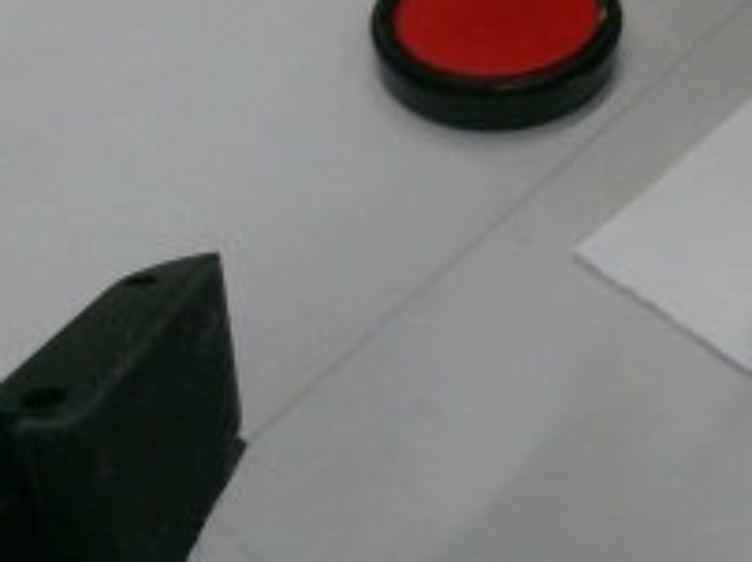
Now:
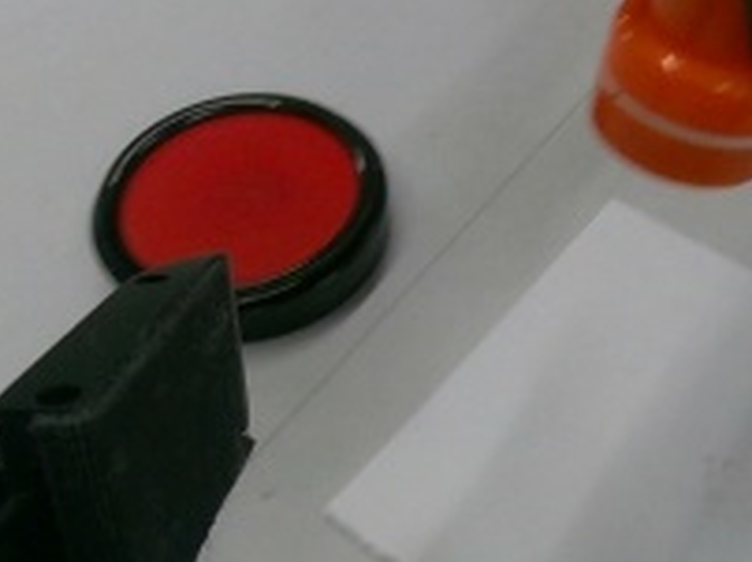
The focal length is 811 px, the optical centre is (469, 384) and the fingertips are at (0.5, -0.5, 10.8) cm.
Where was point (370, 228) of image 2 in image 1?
[612, 44]
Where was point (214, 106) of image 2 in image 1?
out of view
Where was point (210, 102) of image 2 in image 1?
out of view
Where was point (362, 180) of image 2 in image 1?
[601, 12]
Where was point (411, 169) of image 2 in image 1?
[637, 12]
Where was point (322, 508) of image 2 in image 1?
[571, 249]
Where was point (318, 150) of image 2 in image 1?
out of view
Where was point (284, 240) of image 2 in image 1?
[539, 47]
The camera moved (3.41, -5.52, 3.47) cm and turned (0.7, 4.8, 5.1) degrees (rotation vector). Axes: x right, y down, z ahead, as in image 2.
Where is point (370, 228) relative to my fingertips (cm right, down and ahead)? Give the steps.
Match in image 1: (612, 44)
Lens distortion: small
Without the rotation = (612, 44) rotated by (-0.7, -4.8, -5.1) degrees = (513, 51)
Disparity in y = 51 - 228 = -177 px
Pixels from centre = 51 - 384 = -333 px
Depth = (focal length * move down - pixels from centre * move ahead) / disparity = (811 * (-5.52) - (-333) * 3.47) / (-177) = (-4476.72 - (-1155.51)) / (-177) = -3321.21 / (-177) = 18.8 cm
Right of the camera = (x - centre x) * depth / focal length = (370 - 469) * 18.8 / 811 = -2.3 cm
Down from the camera = (y - centre y) * depth / focal length = (228 - 384) * 18.8 / 811 = -3.6 cm
Offset = (right, down, depth) - fingertips = (-2.3, -3.6, 18.8) - (0.5, -0.5, 10.8) = (-2.8, -3.1, 8.0) cm
Would closing now pinch that exact spot? no
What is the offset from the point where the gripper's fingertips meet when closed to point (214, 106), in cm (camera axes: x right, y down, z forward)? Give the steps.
Match in image 1: out of view, so can't triangulate
Depth by eye ~ 20.3 cm
Right of the camera = (x - centre x) * depth / focal length = (214 - 469) * 20.3 / 811 = -6.4 cm
Down from the camera = (y - centre y) * depth / focal length = (106 - 384) * 20.3 / 811 = -7.0 cm
Offset = (right, down, depth) - fingertips = (-6.4, -7.0, 20.3) - (0.5, -0.5, 10.8) = (-6.9, -6.5, 9.5) cm
Would closing now pinch that exact spot? no
